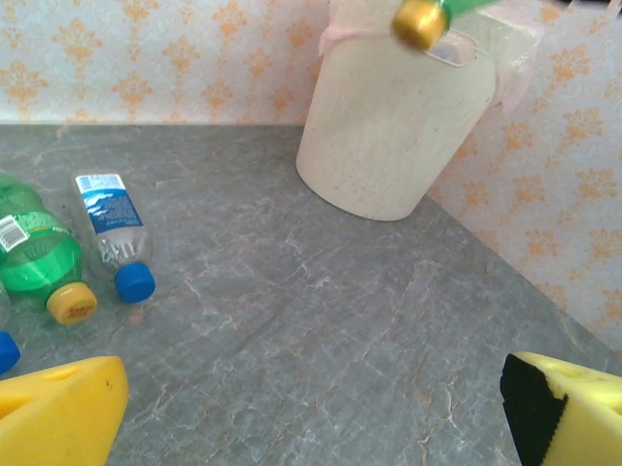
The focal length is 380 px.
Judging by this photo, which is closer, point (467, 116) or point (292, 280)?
point (292, 280)

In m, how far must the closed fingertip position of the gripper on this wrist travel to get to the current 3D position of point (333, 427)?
0.260

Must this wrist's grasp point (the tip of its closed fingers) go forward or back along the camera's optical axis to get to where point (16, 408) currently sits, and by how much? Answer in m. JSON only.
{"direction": "back", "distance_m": 0.022}

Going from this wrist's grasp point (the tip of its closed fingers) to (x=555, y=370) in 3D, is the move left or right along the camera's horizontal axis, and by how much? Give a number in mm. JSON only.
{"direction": "right", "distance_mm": 51}

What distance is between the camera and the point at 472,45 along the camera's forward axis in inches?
16.41

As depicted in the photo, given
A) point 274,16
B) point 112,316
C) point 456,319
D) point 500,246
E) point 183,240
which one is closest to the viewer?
point 112,316

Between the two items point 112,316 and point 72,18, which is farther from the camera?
point 72,18

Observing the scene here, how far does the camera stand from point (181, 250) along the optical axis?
0.414 meters

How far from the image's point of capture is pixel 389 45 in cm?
43.7

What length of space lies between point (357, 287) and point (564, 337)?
0.310m

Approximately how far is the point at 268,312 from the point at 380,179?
0.258 m

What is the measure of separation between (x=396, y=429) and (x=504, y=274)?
14.48 inches

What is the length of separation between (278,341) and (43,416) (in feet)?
1.008

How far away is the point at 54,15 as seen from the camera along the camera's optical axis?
0.475m

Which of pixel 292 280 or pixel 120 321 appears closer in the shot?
pixel 120 321

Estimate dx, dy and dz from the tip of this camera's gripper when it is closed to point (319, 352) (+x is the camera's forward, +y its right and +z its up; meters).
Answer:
(0.279, 0.011, -0.081)

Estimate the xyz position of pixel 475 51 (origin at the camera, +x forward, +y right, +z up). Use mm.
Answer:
(422, 189, 203)

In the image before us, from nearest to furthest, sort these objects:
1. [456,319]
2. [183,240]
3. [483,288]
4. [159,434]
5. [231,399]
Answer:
1. [159,434]
2. [231,399]
3. [183,240]
4. [456,319]
5. [483,288]

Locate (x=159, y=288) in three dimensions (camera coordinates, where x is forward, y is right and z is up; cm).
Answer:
(36.8, -14.1, -5.3)

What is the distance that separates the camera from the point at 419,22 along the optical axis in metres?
0.215

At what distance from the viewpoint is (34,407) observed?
0.068 meters

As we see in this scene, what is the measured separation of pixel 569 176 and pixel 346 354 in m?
0.484

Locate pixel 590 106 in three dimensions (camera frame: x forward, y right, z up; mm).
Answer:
(564, 423, 190)

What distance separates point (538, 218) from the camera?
0.643 meters

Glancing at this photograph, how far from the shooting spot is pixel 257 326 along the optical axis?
37.2 centimetres

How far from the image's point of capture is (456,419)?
363 mm

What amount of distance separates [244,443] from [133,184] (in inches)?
13.07
